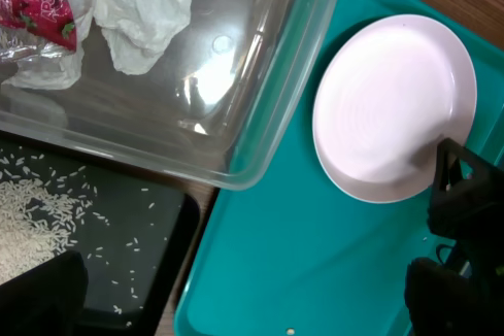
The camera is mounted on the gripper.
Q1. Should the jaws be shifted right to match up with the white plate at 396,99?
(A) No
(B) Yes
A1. B

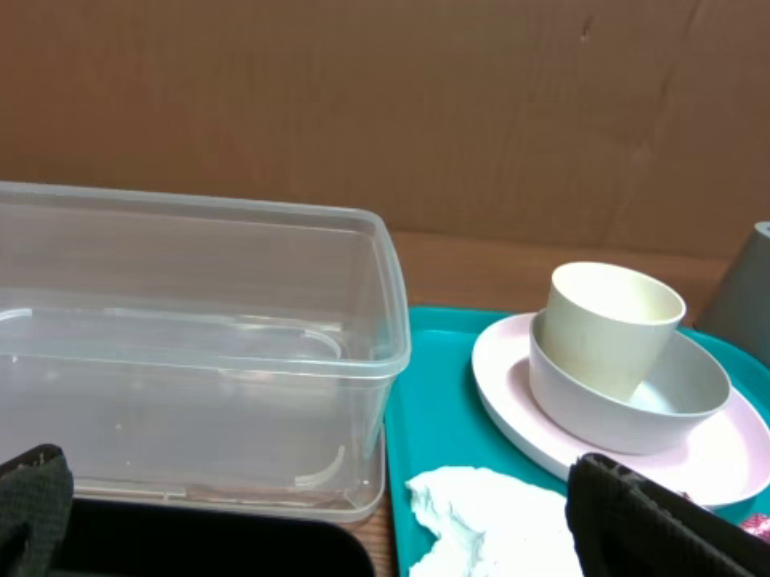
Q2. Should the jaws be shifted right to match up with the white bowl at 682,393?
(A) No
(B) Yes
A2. B

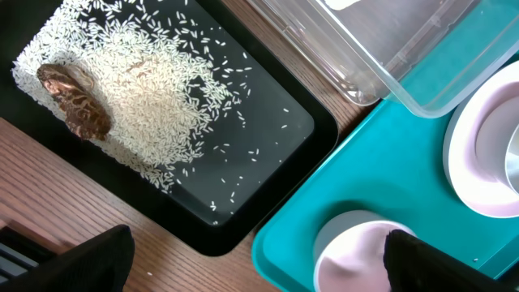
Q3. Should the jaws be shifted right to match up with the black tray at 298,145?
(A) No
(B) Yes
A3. B

